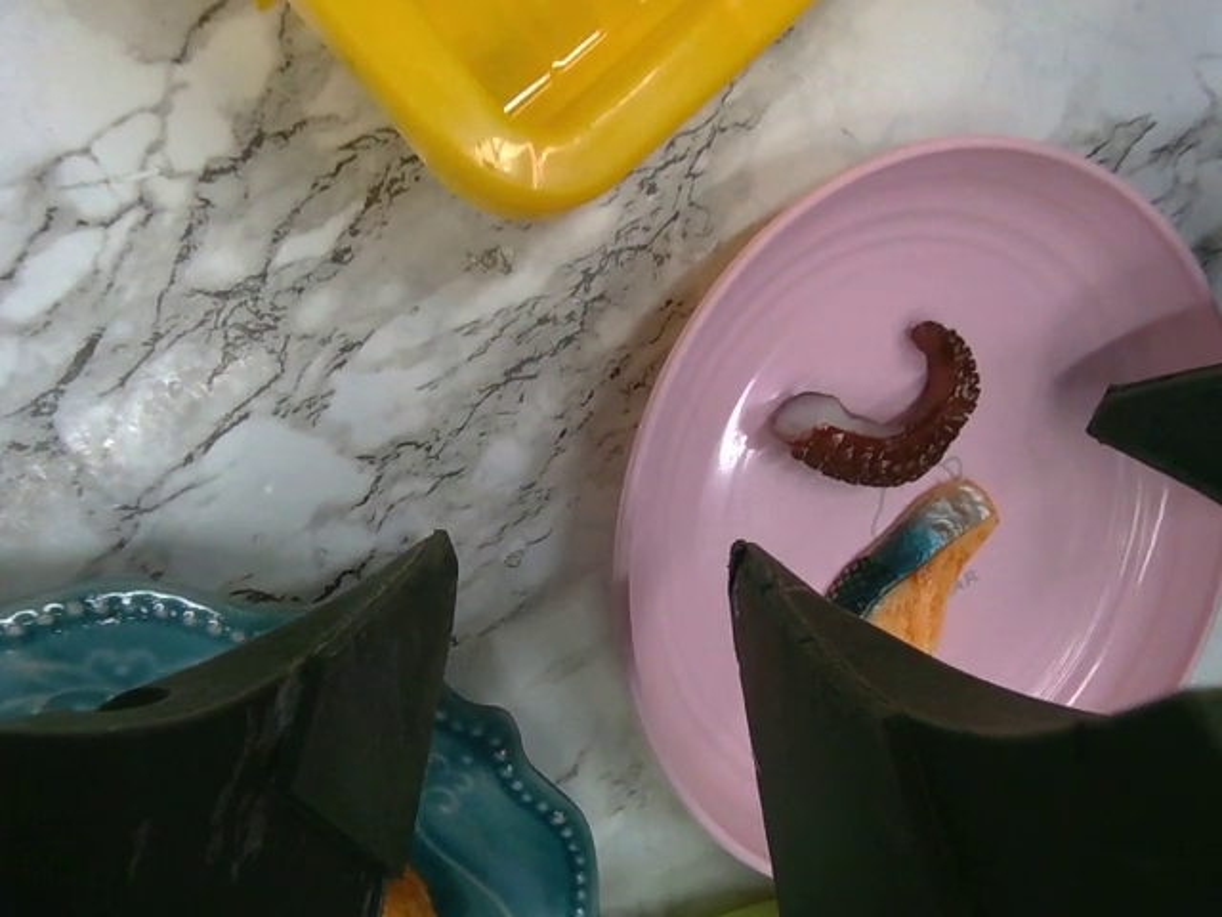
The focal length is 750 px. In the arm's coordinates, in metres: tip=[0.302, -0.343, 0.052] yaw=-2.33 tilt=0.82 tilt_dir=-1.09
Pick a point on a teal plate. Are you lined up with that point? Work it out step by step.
Teal plate: pixel (503, 845)
Spot straight below the gripper: (541, 529)
Gap right in the image ~ -0.014 m
Gap up in the image ~ -0.071 m
Image right, in the arm's axes = (cos(yaw), sin(yaw)) = (cos(-2.33), sin(-2.33)) = (-0.688, -0.725)
Image up, in the arm's axes = (-sin(yaw), cos(yaw)) = (0.725, -0.688)
Move = gap right * image right + gap up * image up = -0.014 * (-0.688, -0.725) + (-0.071) * (0.725, -0.688) = (-0.042, 0.059) m
Target = tip + move = (0.302, -0.343) + (-0.042, 0.059) = (0.260, -0.284) m
Length of the move = sqrt((-0.042)**2 + 0.059**2) = 0.072 m
Lined up (within 0.02 m)? 0.072 >= 0.02, so no
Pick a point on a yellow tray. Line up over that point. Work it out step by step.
Yellow tray: pixel (503, 62)
Spot straight below the gripper: (541, 529)
Gap right in the image ~ -0.009 m
Gap up in the image ~ 0.105 m
Image right, in the arm's axes = (cos(yaw), sin(yaw)) = (cos(-2.33), sin(-2.33)) = (-0.688, -0.725)
Image up, in the arm's axes = (-sin(yaw), cos(yaw)) = (0.725, -0.688)
Move = gap right * image right + gap up * image up = -0.009 * (-0.688, -0.725) + 0.105 * (0.725, -0.688) = (0.082, -0.066) m
Target = tip + move = (0.302, -0.343) + (0.082, -0.066) = (0.384, -0.409) m
Length of the move = sqrt(0.082**2 + (-0.066)**2) = 0.105 m
Lined up already (within 0.02 m)? 0.105 >= 0.02, so no
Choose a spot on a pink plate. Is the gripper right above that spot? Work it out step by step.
Pink plate: pixel (1007, 239)
Spot straight below the gripper: (541, 529)
Gap right in the image ~ 0.132 m
Gap up in the image ~ 0.074 m
Image right, in the arm's axes = (cos(yaw), sin(yaw)) = (cos(-2.33), sin(-2.33)) = (-0.688, -0.725)
Image up, in the arm's axes = (-sin(yaw), cos(yaw)) = (0.725, -0.688)
Move = gap right * image right + gap up * image up = 0.132 * (-0.688, -0.725) + 0.074 * (0.725, -0.688) = (-0.037, -0.147) m
Target = tip + move = (0.302, -0.343) + (-0.037, -0.147) = (0.265, -0.490) m
Length of the move = sqrt((-0.037)**2 + (-0.147)**2) = 0.152 m
Lined up (within 0.02 m)? 0.152 >= 0.02, so no
